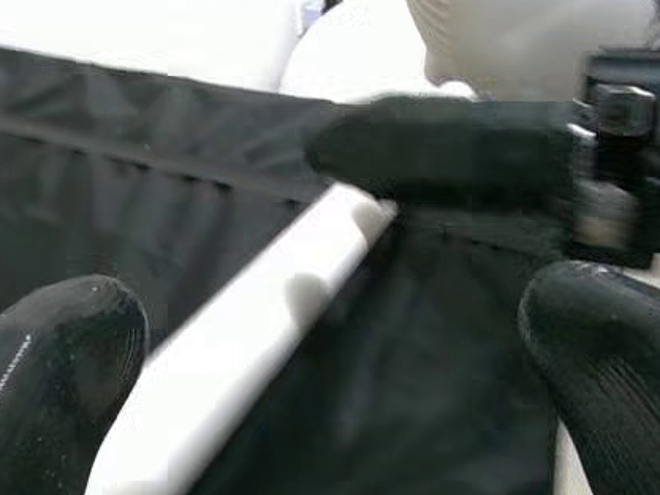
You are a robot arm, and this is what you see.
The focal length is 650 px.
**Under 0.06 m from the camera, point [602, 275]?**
no

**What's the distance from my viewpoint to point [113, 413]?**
0.087 m

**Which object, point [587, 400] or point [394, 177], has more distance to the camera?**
point [394, 177]

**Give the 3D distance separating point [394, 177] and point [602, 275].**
0.094 m

